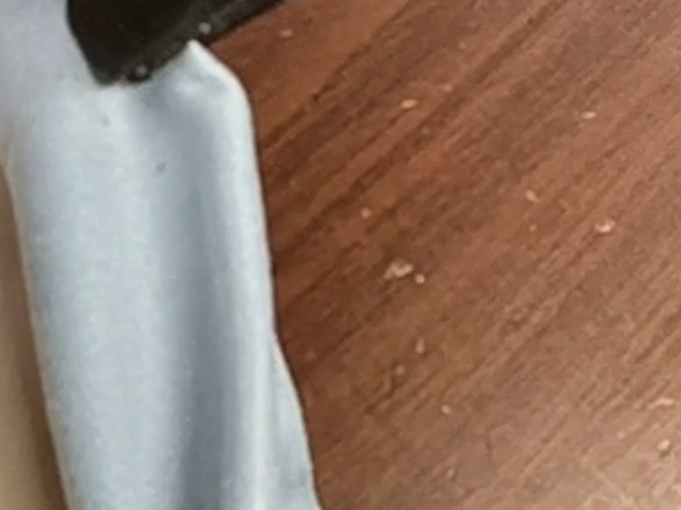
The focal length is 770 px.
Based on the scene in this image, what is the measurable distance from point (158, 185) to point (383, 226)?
4.9cm

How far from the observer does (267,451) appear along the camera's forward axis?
96 mm

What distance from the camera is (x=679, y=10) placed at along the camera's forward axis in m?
0.18

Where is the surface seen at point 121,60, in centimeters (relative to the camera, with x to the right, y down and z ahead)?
(-2.9, -2.7, 10.0)

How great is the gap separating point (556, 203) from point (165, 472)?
0.09 metres

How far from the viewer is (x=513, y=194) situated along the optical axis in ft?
0.49

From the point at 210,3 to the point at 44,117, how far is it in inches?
1.63

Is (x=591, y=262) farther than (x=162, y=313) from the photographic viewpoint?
Yes

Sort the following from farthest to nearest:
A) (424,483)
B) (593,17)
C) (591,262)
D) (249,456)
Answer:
(593,17)
(591,262)
(424,483)
(249,456)

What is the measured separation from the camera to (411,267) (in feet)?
0.46

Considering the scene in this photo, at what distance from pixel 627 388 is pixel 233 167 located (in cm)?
8.4

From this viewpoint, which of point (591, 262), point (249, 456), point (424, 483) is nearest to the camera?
point (249, 456)

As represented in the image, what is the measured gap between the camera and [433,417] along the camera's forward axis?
0.13 metres

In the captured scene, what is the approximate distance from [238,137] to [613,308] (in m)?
0.08

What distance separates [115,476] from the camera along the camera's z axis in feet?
0.32

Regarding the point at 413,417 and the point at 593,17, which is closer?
the point at 413,417

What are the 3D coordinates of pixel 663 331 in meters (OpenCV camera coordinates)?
(0.065, 0.013, 0.144)

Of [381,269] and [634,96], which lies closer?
[381,269]

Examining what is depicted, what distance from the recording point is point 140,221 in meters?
0.11

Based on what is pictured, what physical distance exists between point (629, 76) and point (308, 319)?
0.10 metres

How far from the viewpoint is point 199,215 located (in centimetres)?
10.6

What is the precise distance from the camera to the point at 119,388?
100 mm

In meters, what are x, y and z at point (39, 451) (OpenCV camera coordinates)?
(-0.049, 0.032, 0.115)
